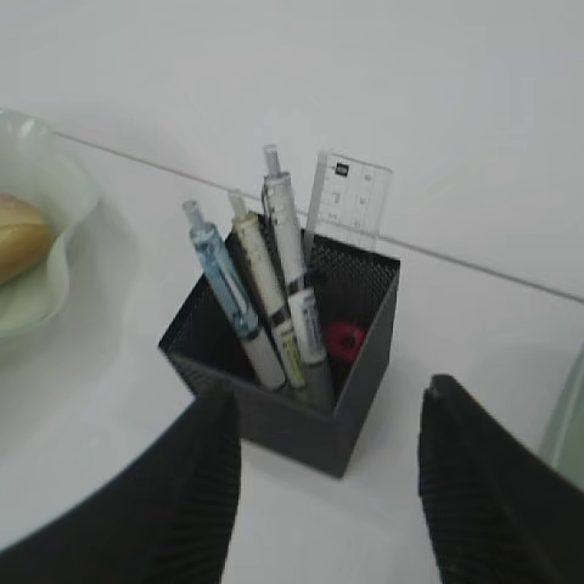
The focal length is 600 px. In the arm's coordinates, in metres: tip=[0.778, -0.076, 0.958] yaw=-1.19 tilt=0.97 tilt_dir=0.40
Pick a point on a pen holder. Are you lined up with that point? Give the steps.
Pen holder: at (357, 286)
Where the gripper would land if lowered straight down: (333, 532)
Offset right in the picture ≈ 0.012 m
Offset up in the picture ≈ 0.088 m
Picture right, in the arm's axes = (cos(yaw), sin(yaw)) = (cos(-1.19), sin(-1.19)) = (0.372, -0.928)
Picture up, in the arm's axes = (-sin(yaw), cos(yaw)) = (0.928, 0.372)
Move = offset right × picture right + offset up × picture up = 0.012 × (0.372, -0.928) + 0.088 × (0.928, 0.372) = (0.086, 0.022) m
Goal = tip + move = (0.778, -0.076) + (0.086, 0.022) = (0.864, -0.054) m
Length of the move = √(0.086² + 0.022²) = 0.089 m
Lined up (within 0.02 m)? 0.089 ≥ 0.02, so no
